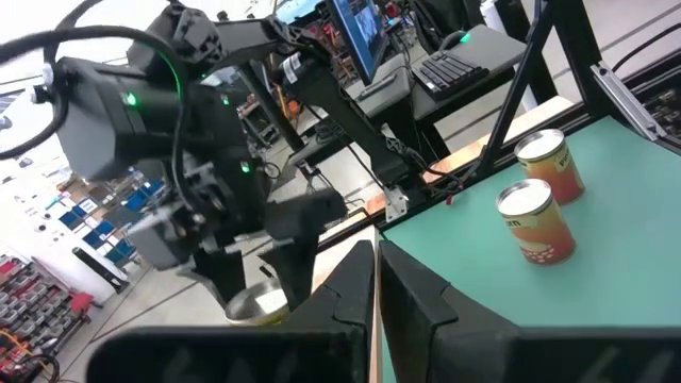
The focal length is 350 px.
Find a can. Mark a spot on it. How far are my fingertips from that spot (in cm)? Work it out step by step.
Where the fingertips would meet: at (375, 254), depth ~ 11.0 cm
Can: at (528, 207), depth ~ 42.1 cm
Ahead = object depth - fingertip depth = 42.1 - 11.0 = 31.1 cm
Right of the fingertips ~ 21.7 cm
Down from the fingertips ~ -0.3 cm
Distance = sqrt(ahead**2 + right**2 + down**2) = sqrt(31.1**2 + 21.7**2 + (-0.3)**2) = 37.9 cm
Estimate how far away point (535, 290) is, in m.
0.437
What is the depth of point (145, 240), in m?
0.243
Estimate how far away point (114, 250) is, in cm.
528.3
